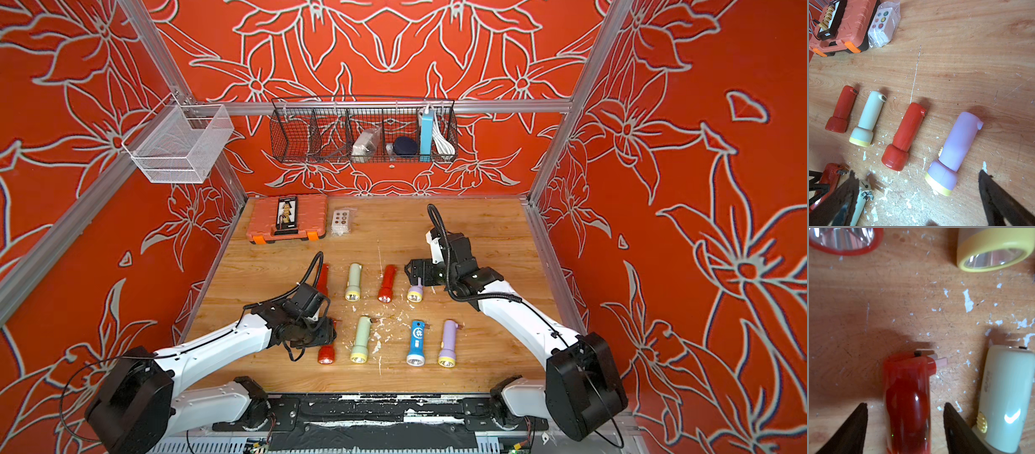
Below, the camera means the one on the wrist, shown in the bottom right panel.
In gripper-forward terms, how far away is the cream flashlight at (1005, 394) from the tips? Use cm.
2 centimetres along the approach axis.
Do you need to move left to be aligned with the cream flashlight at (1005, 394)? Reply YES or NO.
NO
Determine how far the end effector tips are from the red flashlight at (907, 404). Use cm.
I estimate 2 centimetres.
